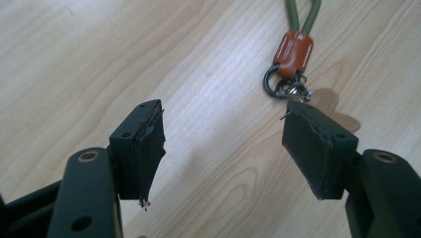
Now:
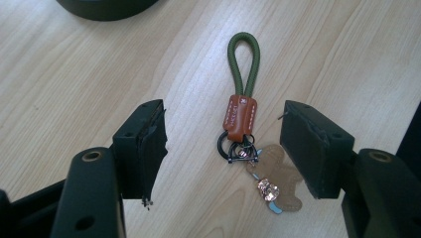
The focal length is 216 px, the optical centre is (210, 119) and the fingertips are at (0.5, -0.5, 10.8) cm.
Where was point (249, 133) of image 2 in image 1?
[302, 71]
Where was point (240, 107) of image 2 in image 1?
[296, 43]
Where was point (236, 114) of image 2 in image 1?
[291, 49]
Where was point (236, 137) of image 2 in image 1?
[288, 72]
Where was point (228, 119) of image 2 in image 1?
[281, 54]
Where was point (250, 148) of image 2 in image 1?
[301, 87]
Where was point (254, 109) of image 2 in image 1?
[310, 48]
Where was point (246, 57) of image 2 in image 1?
[305, 3]
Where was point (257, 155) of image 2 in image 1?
[308, 95]
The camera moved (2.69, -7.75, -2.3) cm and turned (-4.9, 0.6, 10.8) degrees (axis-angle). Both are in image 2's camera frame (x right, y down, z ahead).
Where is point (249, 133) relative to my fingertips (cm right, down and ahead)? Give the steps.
Same point in image 1: (302, 71)
Lens distortion: small
Without the rotation = (302, 71) rotated by (4.9, -0.6, -10.8) degrees = (289, 35)
Parallax in y = 35 - 133 = -98 px
Pixels from centre = 35 - 119 = -84 px
Depth = (focal length * move down - pixels from centre * move ahead) / parallax = (216 * (-7.75) - (-84) * (-2.3)) / (-98) = (-1674 - 193.2) / (-98) = -1867.2 / (-98) = 19.1 cm
Right of the camera = (x - centre x) * depth / focal length = (249 - 210) * 19.1 / 216 = 3.4 cm
Down from the camera = (y - centre y) * depth / focal length = (133 - 119) * 19.1 / 216 = 1.2 cm
From the fingertips = (right, down, depth) - fingertips = (3.4, 1.2, 19.1) - (0.5, -0.5, 10.8) = (2.9, 1.7, 8.3) cm
Would the fingertips close on that exact spot? no
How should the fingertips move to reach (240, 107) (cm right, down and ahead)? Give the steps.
Same point in image 1: (296, 43)
Lens distortion: small
Without the rotation = (296, 43) rotated by (4.9, -0.6, -10.8) degrees = (279, 7)
Parallax in y = 7 - 107 = -100 px
Pixels from centre = 7 - 119 = -112 px
Depth = (focal length * move down - pixels from centre * move ahead) / parallax = (216 * (-7.75) - (-112) * (-2.3)) / (-100) = (-1674 - 257.6) / (-100) = -1931.6 / (-100) = 19.3 cm
Right of the camera = (x - centre x) * depth / focal length = (240 - 210) * 19.3 / 216 = 2.7 cm
Down from the camera = (y - centre y) * depth / focal length = (107 - 119) * 19.3 / 216 = -1.1 cm
From the fingertips = (right, down, depth) - fingertips = (2.7, -1.1, 19.3) - (0.5, -0.5, 10.8) = (2.2, -0.6, 8.5) cm
Would the fingertips close on that exact spot? no
